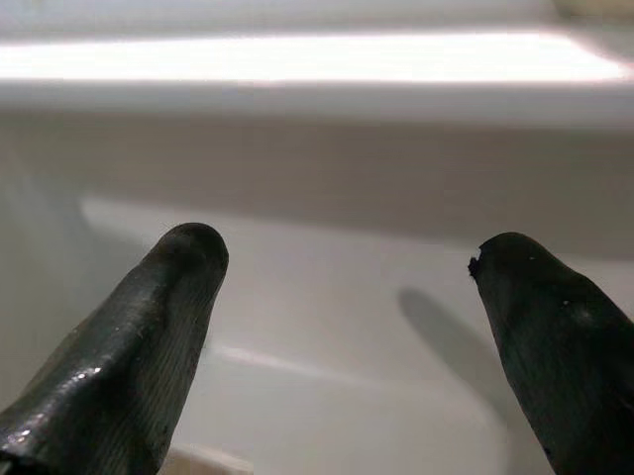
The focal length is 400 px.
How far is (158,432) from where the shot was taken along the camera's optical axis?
6.6 centimetres

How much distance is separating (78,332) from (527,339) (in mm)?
78

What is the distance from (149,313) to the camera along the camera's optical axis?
0.062 metres

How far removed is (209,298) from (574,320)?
2.86 inches

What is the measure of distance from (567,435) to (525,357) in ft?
0.048

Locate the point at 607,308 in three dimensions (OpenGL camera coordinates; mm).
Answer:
(49, -12, -67)

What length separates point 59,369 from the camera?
5.4 centimetres

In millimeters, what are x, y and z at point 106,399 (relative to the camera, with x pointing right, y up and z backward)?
(-28, -22, -53)

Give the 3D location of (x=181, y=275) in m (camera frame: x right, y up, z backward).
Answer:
(-0.025, -0.008, -0.075)

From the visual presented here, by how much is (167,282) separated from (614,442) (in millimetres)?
74

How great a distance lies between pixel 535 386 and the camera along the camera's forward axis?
74 millimetres

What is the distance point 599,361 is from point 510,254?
1.20 inches

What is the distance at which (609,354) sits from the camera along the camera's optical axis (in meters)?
0.060

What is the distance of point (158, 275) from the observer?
7.1 cm

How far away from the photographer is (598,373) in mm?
61

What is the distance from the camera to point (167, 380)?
0.067m

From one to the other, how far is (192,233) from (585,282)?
0.264 ft

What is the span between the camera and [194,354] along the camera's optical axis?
0.267 feet
